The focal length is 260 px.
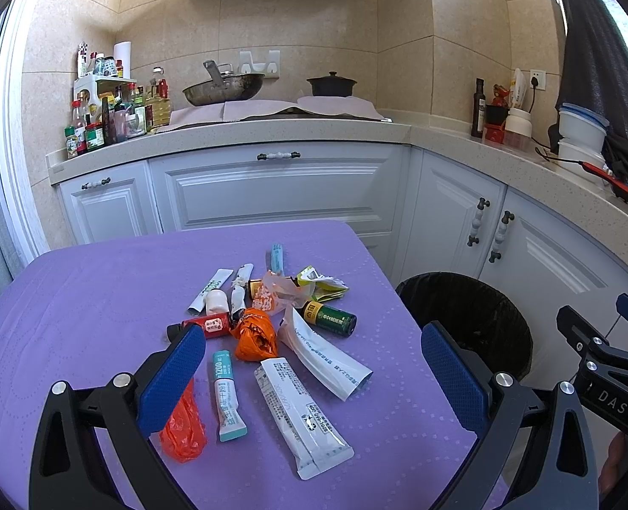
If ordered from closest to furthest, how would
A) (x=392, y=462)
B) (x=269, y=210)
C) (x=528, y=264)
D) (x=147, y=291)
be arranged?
1. (x=392, y=462)
2. (x=147, y=291)
3. (x=528, y=264)
4. (x=269, y=210)

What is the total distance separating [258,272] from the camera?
13.78 inches

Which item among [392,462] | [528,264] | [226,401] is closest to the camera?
[392,462]

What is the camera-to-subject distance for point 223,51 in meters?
0.88

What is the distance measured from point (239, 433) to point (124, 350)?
0.542ft

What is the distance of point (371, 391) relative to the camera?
0.658 feet

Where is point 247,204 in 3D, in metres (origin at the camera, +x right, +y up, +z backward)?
(-0.197, 0.148, -0.750)

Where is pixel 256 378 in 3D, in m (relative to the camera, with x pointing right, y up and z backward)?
(-0.051, -0.110, -0.212)

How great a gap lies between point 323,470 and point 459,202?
62.8 centimetres

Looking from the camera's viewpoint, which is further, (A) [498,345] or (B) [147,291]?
(A) [498,345]

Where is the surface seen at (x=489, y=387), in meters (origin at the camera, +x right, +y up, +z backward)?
(0.055, -0.042, -0.061)

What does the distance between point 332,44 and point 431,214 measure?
95.6 centimetres

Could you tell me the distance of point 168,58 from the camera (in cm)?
82.4

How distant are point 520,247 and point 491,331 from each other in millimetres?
175

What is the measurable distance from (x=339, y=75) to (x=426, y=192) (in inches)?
30.92

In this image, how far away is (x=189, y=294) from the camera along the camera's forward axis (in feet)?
1.00

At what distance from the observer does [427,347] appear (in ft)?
0.34

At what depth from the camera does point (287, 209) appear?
2.571 feet

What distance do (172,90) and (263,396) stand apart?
1.31 m

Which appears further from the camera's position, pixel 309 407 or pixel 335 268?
pixel 335 268

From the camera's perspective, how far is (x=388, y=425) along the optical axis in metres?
0.17

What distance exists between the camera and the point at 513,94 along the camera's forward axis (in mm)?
646

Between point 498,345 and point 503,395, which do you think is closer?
point 503,395
